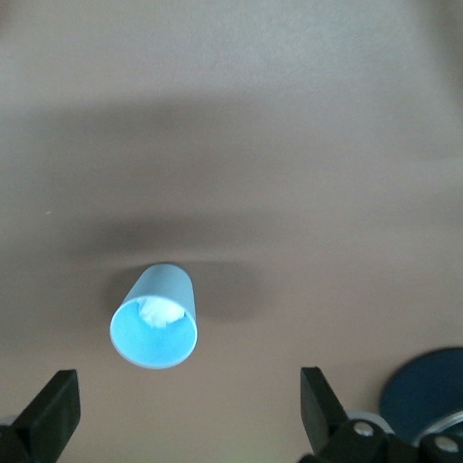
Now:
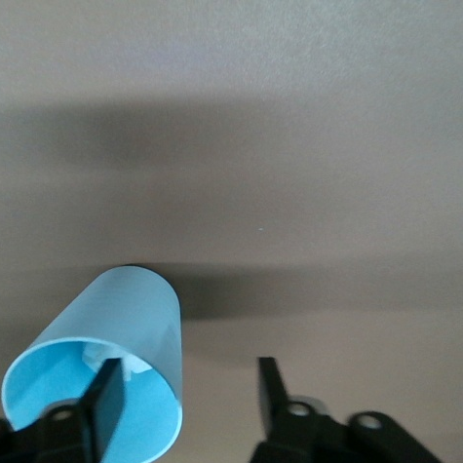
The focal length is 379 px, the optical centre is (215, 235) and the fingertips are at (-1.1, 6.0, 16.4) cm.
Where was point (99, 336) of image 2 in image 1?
[161, 295]
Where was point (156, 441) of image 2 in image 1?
[184, 348]
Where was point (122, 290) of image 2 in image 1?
[162, 276]
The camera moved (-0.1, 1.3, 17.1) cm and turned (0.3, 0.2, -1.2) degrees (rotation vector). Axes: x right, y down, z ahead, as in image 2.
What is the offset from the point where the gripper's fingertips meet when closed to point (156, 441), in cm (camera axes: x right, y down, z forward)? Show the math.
Match in image 1: (184, 348)
Lens distortion: small
Corrected for the turn = (184, 348) rotated by (-0.3, -0.2, 1.2) degrees = (180, 350)
Parallax in y = 350 − 441 = -91 px
Pixels from centre = 350 − 235 = 115 px
Depth = (focal length × move down − pixels from centre × move ahead) / parallax = (379 × 1.3 − 115 × 17.1) / (-91) = (492.7 − 1966.5) / (-91) = -1473.8 / (-91) = 16.2 cm
Right of the camera = (x − centre x) × depth / focal length = (156 − 215) × 16.2 / 379 = -2.5 cm
Down from the camera = (y − centre y) × depth / focal length = (441 − 235) × 16.2 / 379 = 8.8 cm
From the fingertips = (right, down, depth) − fingertips = (-2.5, 8.8, 16.2) − (-1.1, 6.0, 16.4) = (-1.4, 2.8, -0.2) cm
If I closed now, would that point be between the fingertips? no
